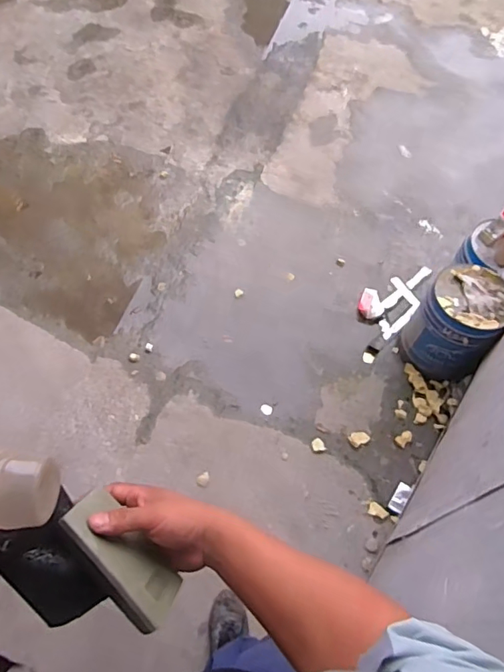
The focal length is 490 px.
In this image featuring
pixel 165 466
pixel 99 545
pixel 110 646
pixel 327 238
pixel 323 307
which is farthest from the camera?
pixel 327 238

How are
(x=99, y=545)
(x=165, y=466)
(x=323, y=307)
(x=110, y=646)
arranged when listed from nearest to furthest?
(x=99, y=545)
(x=110, y=646)
(x=165, y=466)
(x=323, y=307)

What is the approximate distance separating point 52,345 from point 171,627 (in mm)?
1008

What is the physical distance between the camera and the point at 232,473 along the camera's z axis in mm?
1527

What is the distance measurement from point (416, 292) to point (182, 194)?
1.110m

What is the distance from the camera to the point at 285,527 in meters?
1.443

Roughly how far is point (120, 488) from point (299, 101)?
102.63 inches

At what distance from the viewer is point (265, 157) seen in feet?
7.928

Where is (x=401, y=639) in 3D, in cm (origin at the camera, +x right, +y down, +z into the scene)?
(10.1, 20.6, 33.5)

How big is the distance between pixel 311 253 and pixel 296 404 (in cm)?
70.8

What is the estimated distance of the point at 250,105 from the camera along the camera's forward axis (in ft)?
8.534

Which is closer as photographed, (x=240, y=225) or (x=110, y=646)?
(x=110, y=646)

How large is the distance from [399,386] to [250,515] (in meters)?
0.739

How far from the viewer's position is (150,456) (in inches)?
60.18

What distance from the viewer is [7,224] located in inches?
81.19

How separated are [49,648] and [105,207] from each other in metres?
1.628

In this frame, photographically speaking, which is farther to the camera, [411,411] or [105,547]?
[411,411]

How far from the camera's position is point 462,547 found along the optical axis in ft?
2.746

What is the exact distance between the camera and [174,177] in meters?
2.283

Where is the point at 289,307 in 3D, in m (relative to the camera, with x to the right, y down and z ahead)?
(0.146, -0.111, 1.955)

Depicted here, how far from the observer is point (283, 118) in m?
2.579

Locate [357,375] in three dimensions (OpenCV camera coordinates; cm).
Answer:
(38.9, 14.6, 183.0)

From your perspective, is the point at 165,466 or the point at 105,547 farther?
the point at 165,466
